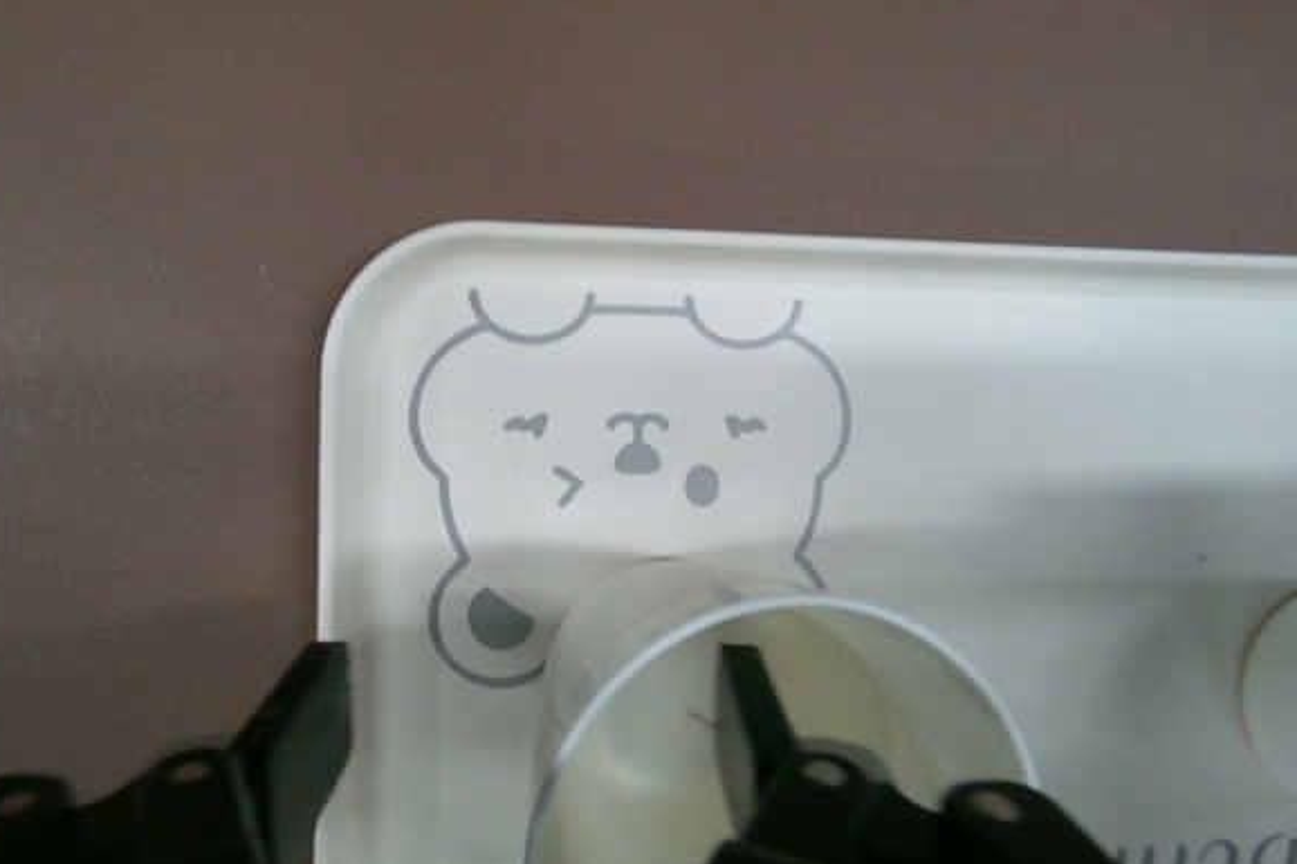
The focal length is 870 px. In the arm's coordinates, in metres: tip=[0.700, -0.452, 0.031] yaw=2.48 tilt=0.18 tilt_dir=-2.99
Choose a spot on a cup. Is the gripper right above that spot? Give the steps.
Cup: pixel (631, 815)
Where the gripper would land: (531, 711)
Error right in the image ≈ 0.025 m
Error up in the image ≈ -0.037 m
Image right, in the arm's axes = (cos(yaw), sin(yaw)) = (cos(2.48), sin(2.48)) = (-0.789, 0.614)
Image up, in the arm's axes = (-sin(yaw), cos(yaw)) = (-0.614, -0.789)
Move = error right * image right + error up * image up = 0.025 * (-0.789, 0.614) + (-0.037) * (-0.614, -0.789) = (0.003, 0.045) m
New position = tip + move = (0.700, -0.452) + (0.003, 0.045) = (0.703, -0.407) m
Distance to move = sqrt(0.003^2 + 0.045^2) = 0.045 m
Lined up (within 0.02 m)? 0.045 >= 0.02, so no
